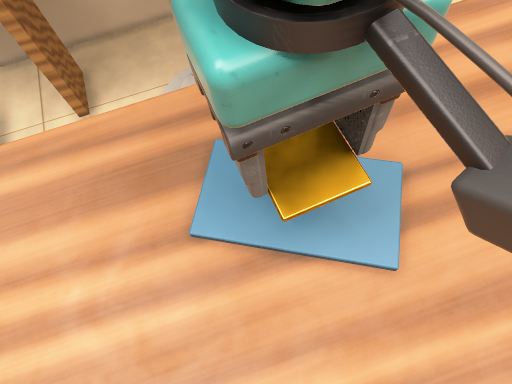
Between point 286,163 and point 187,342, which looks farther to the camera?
point 187,342

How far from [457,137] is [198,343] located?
0.734ft

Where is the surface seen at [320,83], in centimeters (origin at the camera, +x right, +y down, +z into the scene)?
(2.4, -4.1, 14.1)

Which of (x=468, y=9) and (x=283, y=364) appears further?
(x=468, y=9)

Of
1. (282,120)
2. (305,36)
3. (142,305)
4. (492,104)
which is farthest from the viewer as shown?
(492,104)

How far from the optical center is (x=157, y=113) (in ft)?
1.16

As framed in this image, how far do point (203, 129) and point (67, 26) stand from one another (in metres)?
1.42

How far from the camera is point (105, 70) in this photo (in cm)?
144.6

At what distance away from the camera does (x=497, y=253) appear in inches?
10.82

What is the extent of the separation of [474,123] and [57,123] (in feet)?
4.89

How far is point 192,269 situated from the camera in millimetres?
287

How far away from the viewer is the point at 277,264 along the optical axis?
284 millimetres

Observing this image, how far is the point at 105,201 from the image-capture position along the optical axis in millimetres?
318

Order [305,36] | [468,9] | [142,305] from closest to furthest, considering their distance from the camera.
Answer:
[305,36]
[142,305]
[468,9]

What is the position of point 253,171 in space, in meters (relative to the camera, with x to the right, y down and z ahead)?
(-0.001, -0.011, 0.193)

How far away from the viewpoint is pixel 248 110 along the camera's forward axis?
13.7cm

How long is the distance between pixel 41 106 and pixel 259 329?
1447mm

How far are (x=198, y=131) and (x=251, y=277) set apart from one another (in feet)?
0.47

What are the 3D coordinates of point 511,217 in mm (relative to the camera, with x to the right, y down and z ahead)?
(63, 6, 92)

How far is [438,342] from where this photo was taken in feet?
0.83

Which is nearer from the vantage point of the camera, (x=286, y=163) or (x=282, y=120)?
(x=282, y=120)

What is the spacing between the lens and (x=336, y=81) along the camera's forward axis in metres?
0.14

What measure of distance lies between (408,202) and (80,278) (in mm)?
266
